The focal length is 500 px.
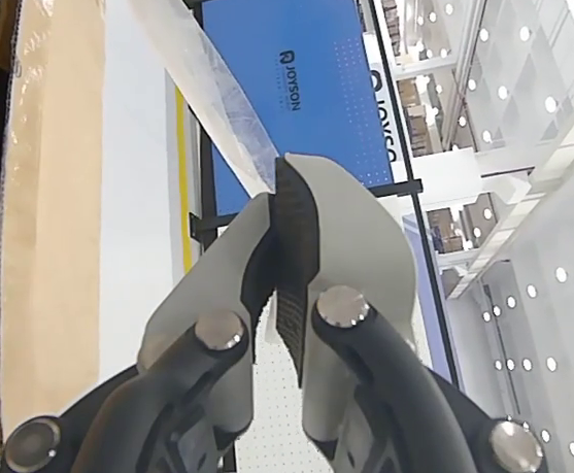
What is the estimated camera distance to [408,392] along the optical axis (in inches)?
3.09

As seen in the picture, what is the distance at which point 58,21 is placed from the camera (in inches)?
10.37

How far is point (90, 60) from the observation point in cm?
30.5

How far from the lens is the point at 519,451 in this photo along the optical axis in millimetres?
74

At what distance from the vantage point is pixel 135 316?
6.104 feet

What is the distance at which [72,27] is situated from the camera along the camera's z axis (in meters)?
0.283

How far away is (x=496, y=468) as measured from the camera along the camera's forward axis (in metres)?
0.073

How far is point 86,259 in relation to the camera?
28.4cm

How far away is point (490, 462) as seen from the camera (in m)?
0.073
